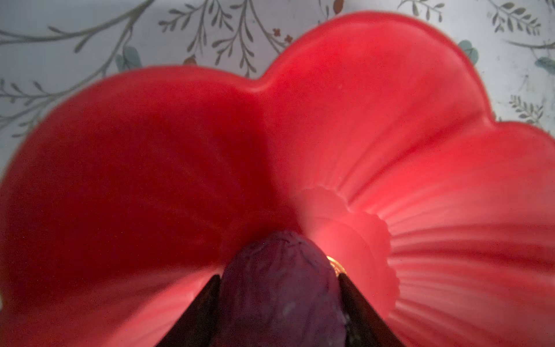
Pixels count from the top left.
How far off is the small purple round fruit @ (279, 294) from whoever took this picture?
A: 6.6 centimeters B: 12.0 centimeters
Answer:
A
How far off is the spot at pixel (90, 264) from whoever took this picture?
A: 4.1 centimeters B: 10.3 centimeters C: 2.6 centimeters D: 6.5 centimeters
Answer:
D
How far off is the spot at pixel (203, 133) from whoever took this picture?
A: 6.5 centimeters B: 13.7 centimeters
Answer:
A
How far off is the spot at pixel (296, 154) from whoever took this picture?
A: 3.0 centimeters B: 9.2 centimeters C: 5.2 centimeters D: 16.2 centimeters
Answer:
B
